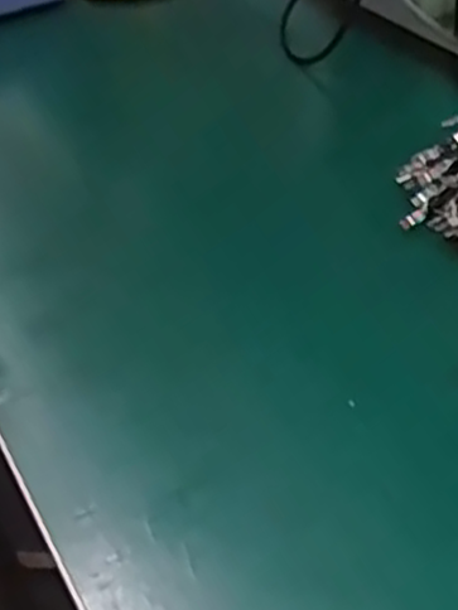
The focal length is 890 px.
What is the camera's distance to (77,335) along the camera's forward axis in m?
0.615

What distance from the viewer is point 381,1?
3.170ft

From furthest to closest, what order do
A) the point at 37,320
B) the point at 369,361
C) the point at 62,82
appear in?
the point at 62,82 → the point at 37,320 → the point at 369,361

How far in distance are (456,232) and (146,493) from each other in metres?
0.295

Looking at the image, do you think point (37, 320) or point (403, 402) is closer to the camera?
point (403, 402)

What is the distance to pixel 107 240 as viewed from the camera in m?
1.219

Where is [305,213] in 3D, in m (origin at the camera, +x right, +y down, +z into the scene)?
(0.115, -0.135, 1.322)

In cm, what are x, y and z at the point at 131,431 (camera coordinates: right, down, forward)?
(-5.8, 7.6, 53.8)

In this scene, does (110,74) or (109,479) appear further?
(110,74)

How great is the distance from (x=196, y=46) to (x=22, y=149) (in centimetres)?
25.0

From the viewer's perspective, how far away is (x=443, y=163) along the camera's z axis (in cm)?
68.4

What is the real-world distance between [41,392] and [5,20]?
0.636 m

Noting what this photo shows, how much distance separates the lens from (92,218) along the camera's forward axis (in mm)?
1193

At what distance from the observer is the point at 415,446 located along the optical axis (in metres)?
0.502

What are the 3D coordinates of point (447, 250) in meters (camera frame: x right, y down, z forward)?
(0.158, -0.040, 0.637)

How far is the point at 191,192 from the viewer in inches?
48.39

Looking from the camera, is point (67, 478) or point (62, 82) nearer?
point (67, 478)

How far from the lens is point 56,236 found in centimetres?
118.1

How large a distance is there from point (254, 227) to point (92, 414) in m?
0.776

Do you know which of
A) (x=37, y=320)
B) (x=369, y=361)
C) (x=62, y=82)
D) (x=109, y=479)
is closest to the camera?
(x=109, y=479)

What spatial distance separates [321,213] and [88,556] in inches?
36.08

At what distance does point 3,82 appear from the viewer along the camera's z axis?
1013mm

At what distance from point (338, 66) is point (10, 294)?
0.623 meters
